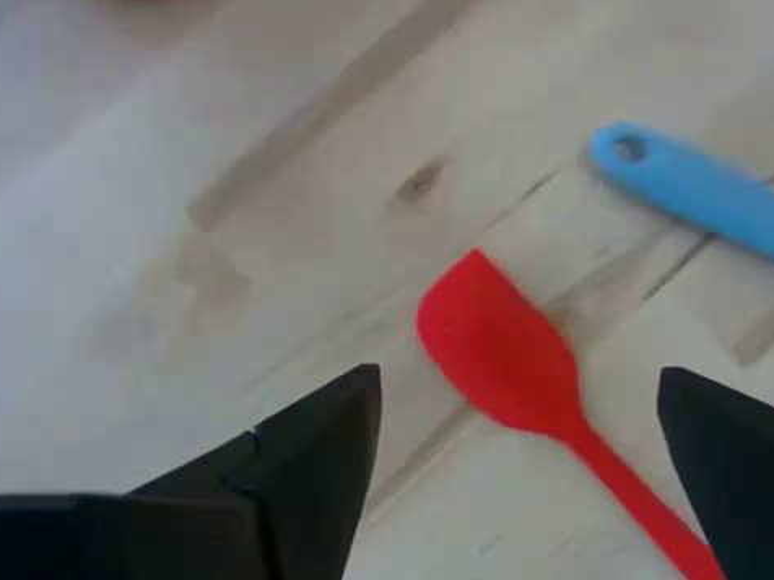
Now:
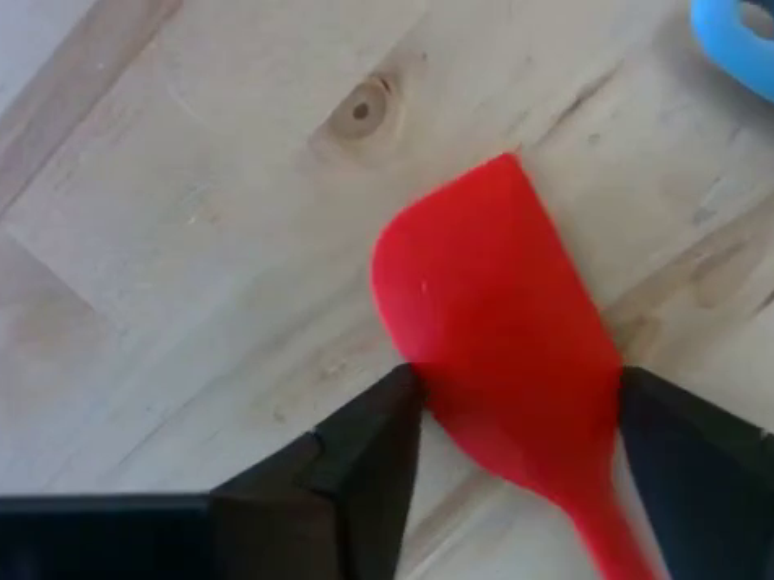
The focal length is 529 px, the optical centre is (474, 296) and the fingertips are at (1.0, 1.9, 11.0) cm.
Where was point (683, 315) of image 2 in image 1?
[593, 307]
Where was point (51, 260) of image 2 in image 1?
[231, 257]
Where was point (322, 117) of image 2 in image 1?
[396, 186]
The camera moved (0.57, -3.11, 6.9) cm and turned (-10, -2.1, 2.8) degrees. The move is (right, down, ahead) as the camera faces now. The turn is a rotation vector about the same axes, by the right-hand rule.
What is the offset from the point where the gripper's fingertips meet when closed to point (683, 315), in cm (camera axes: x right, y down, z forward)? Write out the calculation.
Same point in image 1: (593, 307)
Lens distortion: small
Corrected for the turn = (593, 307) rotated by (10, 2.1, -2.8) degrees = (613, 207)
Shift in y = 207 - 315 = -108 px
Pixels from centre = 207 - 296 = -89 px
Depth = (focal length * move down - pixels from centre * move ahead) / shift = (529 * (-3.11) - (-89) * 6.9) / (-108) = (-1645.19 - (-614.1)) / (-108) = -1031.09 / (-108) = 9.5 cm
Right of the camera = (x - centre x) * depth / focal length = (683 - 474) * 9.5 / 529 = 3.8 cm
Down from the camera = (y - centre y) * depth / focal length = (315 - 296) * 9.5 / 529 = 0.3 cm
Offset = (right, down, depth) - fingertips = (3.8, 0.3, 9.5) - (1.0, 1.9, 11.0) = (2.8, -1.6, -1.5) cm
Would the fingertips close on that exact spot? no
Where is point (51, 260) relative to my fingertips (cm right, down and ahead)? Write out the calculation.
Same point in image 1: (231, 257)
Lens distortion: small
Corrected for the turn = (231, 257) rotated by (10, 2.1, -2.8) degrees = (244, 175)
Shift in x = 244 - 51 = 193 px
Pixels from centre = 244 - 474 = -230 px
Depth = (focal length * move right - pixels from centre * move ahead) / shift = (529 * 0.57 - (-230) * 6.9) / 193 = (301.53 - (-1587)) / 193 = 1888.53 / 193 = 9.8 cm
Right of the camera = (x - centre x) * depth / focal length = (51 - 474) * 9.8 / 529 = -7.8 cm
Down from the camera = (y - centre y) * depth / focal length = (260 - 296) * 9.8 / 529 = -0.7 cm
Offset = (right, down, depth) - fingertips = (-7.8, -0.7, 9.8) - (1.0, 1.9, 11.0) = (-8.8, -2.6, -1.2) cm
Would the fingertips close on that exact spot? no
